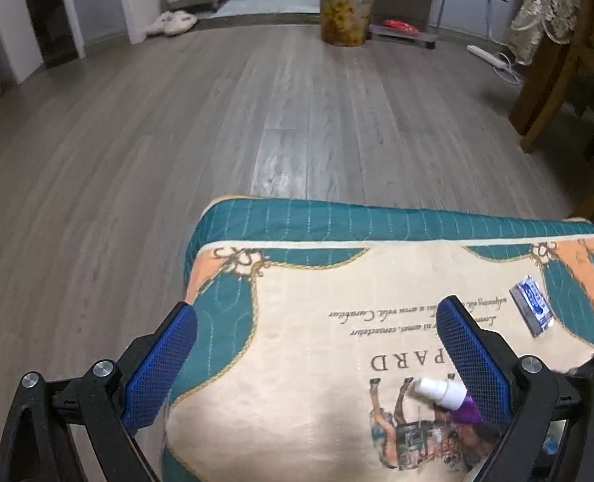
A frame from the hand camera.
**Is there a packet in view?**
yes

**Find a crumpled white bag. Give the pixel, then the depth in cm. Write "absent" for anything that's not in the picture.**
absent

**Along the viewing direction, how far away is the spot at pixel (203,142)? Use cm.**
around 70.8 cm

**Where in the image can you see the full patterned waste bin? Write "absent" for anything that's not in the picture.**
(348,12)

